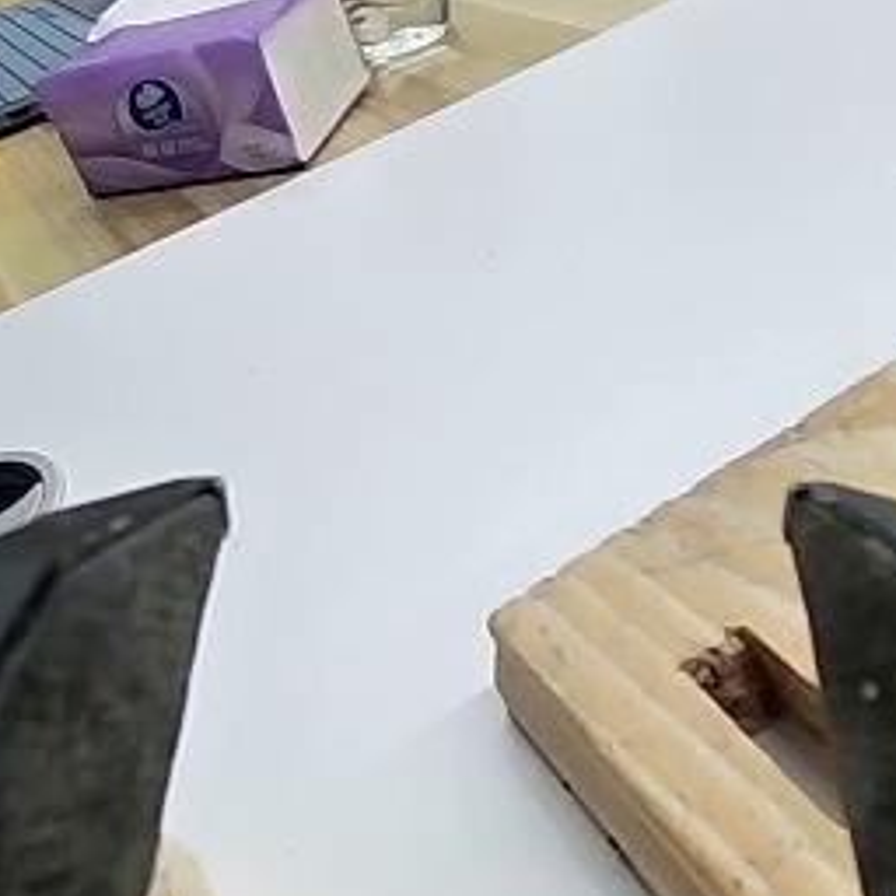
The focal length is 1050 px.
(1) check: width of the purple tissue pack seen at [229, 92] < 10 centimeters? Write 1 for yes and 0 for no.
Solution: 1
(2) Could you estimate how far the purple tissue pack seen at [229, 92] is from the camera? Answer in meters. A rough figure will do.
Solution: 0.45 meters
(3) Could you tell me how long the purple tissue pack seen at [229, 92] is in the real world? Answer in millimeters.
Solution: 145 millimeters
